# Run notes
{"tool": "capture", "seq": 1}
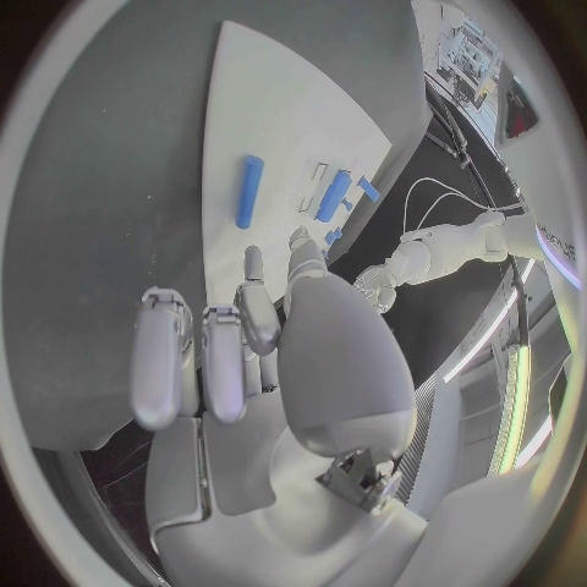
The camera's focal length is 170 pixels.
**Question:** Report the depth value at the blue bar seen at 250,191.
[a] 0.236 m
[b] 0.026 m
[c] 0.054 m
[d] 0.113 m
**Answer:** [d]

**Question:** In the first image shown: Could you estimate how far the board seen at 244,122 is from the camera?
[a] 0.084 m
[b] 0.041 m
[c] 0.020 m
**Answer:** [a]

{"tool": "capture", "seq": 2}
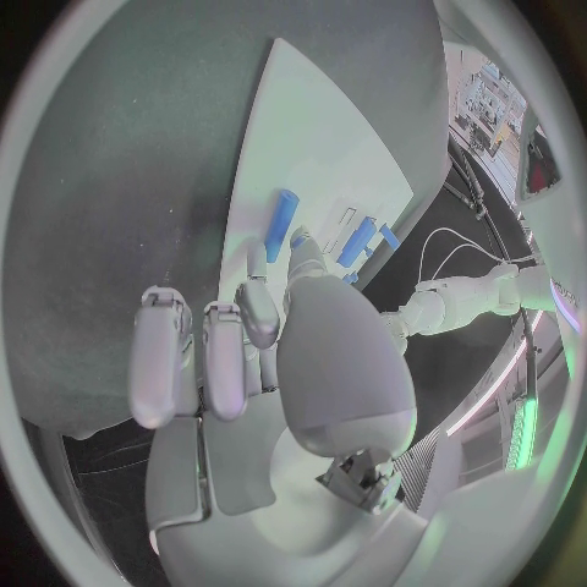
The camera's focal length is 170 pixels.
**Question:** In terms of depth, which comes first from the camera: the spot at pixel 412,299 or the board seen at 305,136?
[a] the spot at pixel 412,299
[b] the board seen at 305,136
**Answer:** [b]

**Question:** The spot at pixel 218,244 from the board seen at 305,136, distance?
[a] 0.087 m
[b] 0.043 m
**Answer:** [a]

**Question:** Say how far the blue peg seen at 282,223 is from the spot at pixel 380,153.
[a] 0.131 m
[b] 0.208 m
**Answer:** [a]

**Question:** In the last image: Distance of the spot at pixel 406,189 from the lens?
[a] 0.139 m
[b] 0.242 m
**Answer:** [b]

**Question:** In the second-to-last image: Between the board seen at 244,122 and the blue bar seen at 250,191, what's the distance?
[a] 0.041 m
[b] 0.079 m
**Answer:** [a]

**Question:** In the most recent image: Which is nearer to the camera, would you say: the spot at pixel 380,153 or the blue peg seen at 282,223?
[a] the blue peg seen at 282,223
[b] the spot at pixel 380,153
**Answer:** [a]

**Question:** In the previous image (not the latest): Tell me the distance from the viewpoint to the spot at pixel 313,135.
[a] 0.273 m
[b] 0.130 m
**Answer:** [b]

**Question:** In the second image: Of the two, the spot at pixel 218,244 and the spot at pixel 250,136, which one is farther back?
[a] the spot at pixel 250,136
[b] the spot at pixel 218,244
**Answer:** [b]

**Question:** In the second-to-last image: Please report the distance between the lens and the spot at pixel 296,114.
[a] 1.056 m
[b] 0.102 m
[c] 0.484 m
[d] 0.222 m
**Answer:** [b]

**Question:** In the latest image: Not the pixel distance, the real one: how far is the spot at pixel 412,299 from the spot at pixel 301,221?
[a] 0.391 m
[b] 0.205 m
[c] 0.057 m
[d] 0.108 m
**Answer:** [a]

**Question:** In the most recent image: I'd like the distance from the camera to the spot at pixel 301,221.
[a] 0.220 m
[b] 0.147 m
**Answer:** [b]

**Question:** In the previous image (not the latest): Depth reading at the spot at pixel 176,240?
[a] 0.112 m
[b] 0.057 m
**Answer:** [a]

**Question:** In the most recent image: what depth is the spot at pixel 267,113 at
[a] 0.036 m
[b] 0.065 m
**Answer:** [b]

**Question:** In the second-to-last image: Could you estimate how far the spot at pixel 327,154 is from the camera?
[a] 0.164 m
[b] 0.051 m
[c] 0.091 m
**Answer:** [a]

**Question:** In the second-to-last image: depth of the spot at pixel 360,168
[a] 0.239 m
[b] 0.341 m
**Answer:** [a]

